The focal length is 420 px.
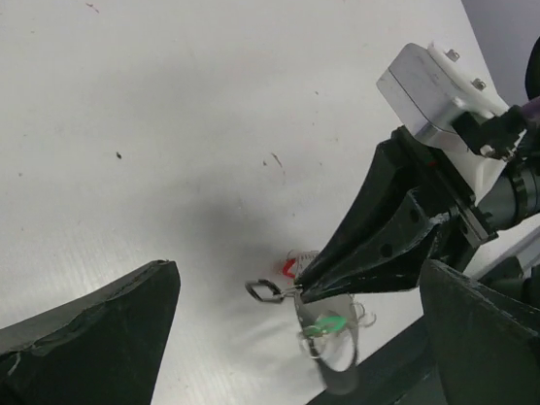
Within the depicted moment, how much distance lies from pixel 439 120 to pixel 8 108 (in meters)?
0.321

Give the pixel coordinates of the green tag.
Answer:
(329,323)

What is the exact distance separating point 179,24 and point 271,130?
0.450 ft

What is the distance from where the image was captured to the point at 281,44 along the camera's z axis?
19.01 inches

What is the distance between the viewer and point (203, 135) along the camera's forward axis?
0.411 m

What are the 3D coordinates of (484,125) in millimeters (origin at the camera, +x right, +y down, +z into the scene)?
(94, -34, 178)

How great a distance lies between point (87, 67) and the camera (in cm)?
37.7

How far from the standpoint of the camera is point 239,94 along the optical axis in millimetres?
441

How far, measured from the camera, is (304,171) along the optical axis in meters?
0.454

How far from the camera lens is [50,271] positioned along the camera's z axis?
32.4 centimetres

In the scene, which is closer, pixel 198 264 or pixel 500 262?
pixel 198 264

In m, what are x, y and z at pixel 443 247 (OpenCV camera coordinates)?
(0.098, 0.025, 0.231)

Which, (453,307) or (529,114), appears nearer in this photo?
(453,307)

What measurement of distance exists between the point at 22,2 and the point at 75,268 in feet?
0.741

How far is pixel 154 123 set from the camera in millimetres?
391

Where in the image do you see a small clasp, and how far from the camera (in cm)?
[265, 290], 39.8 cm

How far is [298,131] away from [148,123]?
0.524 ft

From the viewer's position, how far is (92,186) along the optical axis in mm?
354

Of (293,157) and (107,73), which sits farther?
(293,157)
